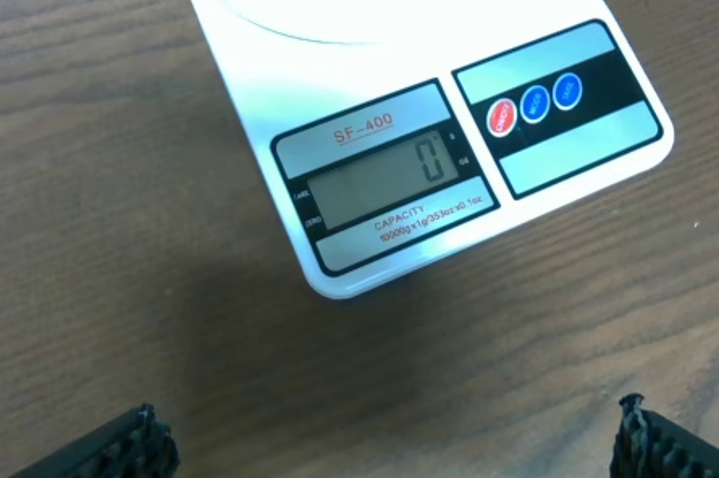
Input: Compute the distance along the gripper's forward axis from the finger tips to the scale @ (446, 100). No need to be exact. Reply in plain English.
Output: Moving straight along its axis, the tool tip reaches the level of the scale @ (446, 100) after 13 cm.
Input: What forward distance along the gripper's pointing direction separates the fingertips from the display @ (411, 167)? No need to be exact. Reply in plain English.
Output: In the pointing direction, the distance still to close between the jaws and the display @ (411, 167) is 11 cm.
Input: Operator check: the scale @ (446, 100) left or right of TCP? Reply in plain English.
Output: With respect to the fingers, the scale @ (446, 100) is located on the right.
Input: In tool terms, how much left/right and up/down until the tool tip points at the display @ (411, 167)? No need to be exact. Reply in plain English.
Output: In the wrist camera view, aligning the jaws with the display @ (411, 167) takes a move of 1 cm to the right and 2 cm up.
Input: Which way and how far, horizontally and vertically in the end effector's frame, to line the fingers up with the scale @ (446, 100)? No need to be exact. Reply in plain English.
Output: The in-plane displacement from the gripper axis to the scale @ (446, 100) amounts to 2 cm to the right and 4 cm up.
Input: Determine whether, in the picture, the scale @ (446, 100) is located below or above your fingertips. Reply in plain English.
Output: In the picture, the scale @ (446, 100) is above the fingertips.
